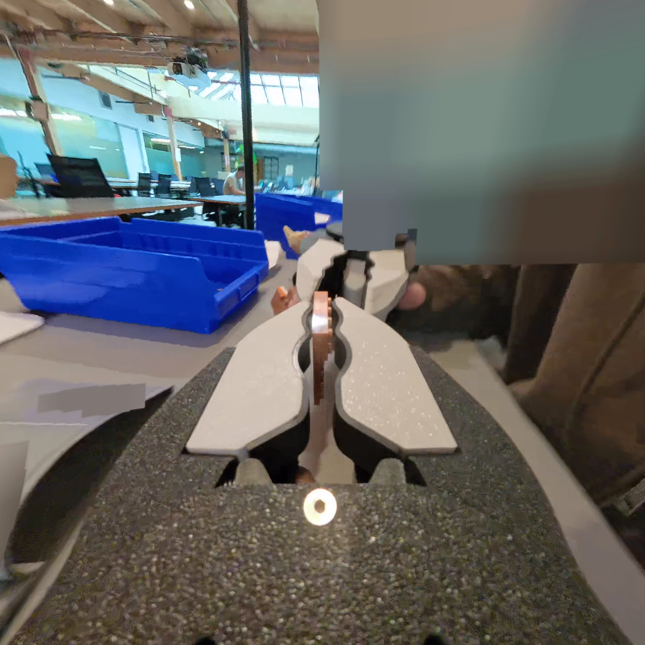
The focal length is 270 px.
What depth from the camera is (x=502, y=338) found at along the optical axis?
0.398 metres

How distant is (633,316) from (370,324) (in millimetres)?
216

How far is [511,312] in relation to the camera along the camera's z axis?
1.210 feet

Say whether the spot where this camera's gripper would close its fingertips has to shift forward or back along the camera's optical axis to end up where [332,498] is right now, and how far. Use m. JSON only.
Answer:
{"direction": "back", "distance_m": 0.093}

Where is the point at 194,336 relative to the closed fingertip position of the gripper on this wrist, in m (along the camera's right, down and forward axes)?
(-0.161, 0.027, 0.197)

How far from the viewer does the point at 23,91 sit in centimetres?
489.3

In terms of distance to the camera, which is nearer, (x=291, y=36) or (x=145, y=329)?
(x=145, y=329)

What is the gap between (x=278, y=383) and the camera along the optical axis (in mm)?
81

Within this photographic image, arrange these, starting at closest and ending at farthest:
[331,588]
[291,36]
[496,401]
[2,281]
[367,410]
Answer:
1. [331,588]
2. [367,410]
3. [496,401]
4. [2,281]
5. [291,36]

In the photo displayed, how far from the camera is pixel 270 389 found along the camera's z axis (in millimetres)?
79

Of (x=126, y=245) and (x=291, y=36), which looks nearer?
(x=126, y=245)

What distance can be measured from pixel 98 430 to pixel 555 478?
13.79 inches

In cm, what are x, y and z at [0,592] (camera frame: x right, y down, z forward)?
(-13.9, 11.7, 11.7)

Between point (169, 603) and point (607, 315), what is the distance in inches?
11.68

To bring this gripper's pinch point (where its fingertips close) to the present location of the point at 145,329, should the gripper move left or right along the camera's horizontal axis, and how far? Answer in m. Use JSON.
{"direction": "left", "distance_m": 0.228}

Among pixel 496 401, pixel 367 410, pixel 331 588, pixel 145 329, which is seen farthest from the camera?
pixel 145 329

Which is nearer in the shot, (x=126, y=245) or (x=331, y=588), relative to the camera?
(x=331, y=588)

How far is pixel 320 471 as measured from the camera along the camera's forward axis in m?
0.194

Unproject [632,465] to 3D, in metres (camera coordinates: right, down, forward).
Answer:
(0.203, 0.094, 0.177)

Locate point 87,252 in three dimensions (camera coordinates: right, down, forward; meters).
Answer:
(-0.267, -0.079, 0.307)

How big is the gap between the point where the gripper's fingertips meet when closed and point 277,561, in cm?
11.2

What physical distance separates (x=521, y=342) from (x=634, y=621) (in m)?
0.227

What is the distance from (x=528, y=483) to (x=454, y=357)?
32.1cm

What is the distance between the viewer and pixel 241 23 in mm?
1222

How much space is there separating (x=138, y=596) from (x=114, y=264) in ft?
1.178

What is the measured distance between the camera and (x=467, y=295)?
361 mm

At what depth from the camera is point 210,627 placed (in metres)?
0.038
